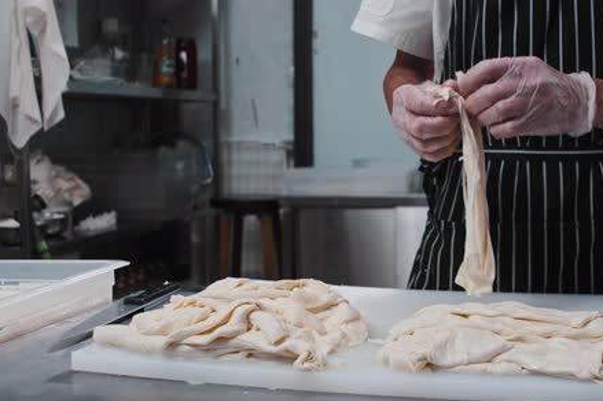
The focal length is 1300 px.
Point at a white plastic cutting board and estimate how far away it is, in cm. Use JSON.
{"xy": [440, 386], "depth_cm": 134.9}
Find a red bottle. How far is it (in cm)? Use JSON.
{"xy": [186, 63], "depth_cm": 402.6}
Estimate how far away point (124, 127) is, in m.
4.126
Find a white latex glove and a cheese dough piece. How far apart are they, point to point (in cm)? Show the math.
White latex glove: pixel (529, 98), depth ≈ 156.1 cm
Cheese dough piece: pixel (247, 323), depth ≈ 146.1 cm
Gap across the image ≈ 41.8 cm
Depth gap = 156.1 − 146.1 = 10.0 cm
Straight-line distance = √(gap across the image² + depth gap²) = √(41.8² + 10.0²) = 43.0 cm
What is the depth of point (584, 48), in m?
1.841
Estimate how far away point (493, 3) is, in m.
1.880
